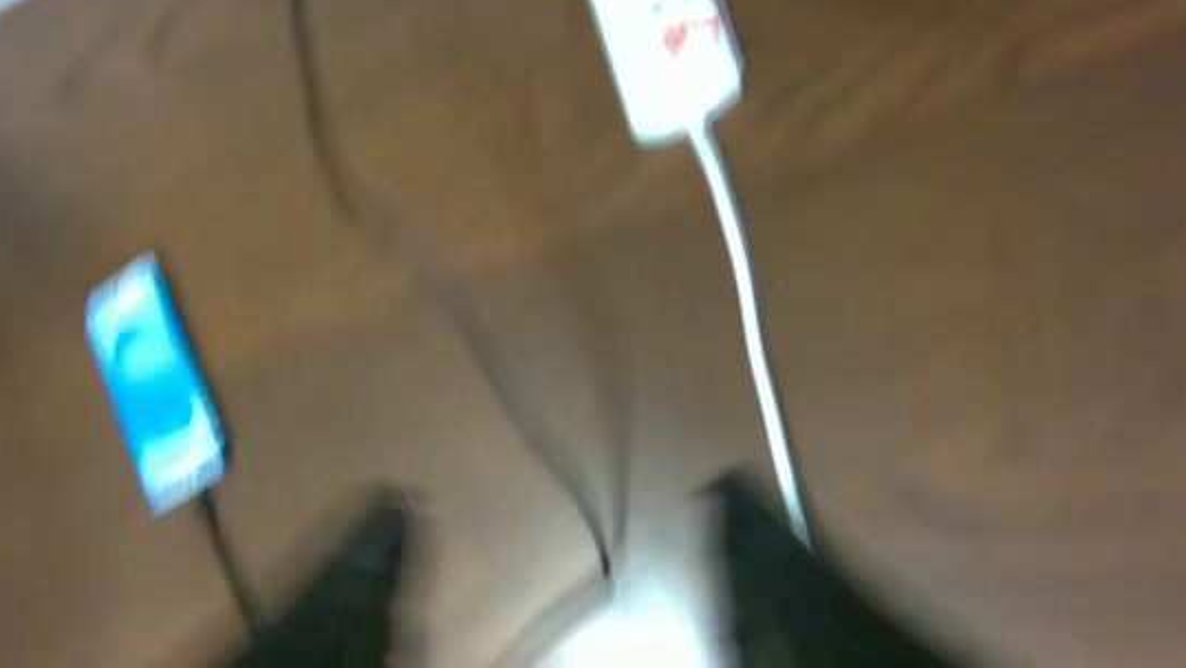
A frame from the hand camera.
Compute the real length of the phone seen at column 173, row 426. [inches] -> Roughly 6.8 in.
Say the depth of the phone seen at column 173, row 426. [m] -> Roughly 0.496 m.
